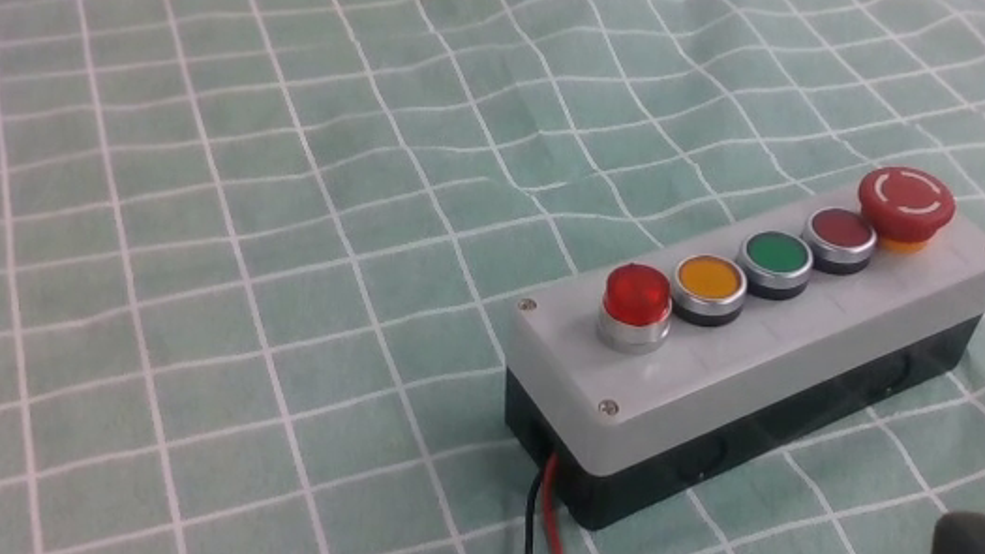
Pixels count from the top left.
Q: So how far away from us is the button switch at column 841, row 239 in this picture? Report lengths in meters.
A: 0.450 meters.
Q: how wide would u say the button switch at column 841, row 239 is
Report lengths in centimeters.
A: 2.8 centimeters.
